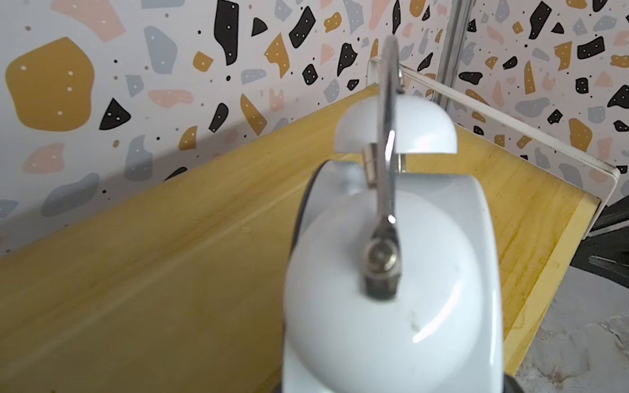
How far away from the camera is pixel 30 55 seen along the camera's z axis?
0.303 meters

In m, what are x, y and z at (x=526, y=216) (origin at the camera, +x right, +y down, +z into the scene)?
(0.126, 0.012, 0.213)

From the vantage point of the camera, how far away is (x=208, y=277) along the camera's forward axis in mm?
186

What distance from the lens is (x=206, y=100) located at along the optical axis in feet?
1.377

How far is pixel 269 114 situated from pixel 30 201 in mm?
233

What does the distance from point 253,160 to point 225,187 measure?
0.087 feet

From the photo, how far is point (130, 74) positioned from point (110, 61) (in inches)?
0.71

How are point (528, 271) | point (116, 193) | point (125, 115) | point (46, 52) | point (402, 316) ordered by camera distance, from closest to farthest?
1. point (402, 316)
2. point (528, 271)
3. point (46, 52)
4. point (125, 115)
5. point (116, 193)

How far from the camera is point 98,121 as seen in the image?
1.169 ft

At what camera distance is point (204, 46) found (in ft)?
1.277

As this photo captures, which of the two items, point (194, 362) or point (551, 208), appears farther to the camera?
point (551, 208)

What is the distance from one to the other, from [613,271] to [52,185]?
0.427 m

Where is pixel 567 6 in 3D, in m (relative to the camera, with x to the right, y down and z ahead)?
(0.401, -0.284, 0.540)

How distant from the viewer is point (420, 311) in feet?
0.216

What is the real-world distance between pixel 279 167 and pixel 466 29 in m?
0.595

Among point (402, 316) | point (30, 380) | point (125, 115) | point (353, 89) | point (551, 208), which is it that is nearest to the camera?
point (402, 316)

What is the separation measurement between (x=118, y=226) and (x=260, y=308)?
0.085 metres

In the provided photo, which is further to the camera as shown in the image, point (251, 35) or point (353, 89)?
point (353, 89)

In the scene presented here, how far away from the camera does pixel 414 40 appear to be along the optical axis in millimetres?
627

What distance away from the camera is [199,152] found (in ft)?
1.460

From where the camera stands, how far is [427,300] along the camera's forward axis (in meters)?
0.066

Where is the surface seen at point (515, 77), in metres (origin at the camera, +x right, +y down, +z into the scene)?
(0.369, -0.204, 0.651)

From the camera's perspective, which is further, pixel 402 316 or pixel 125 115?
pixel 125 115
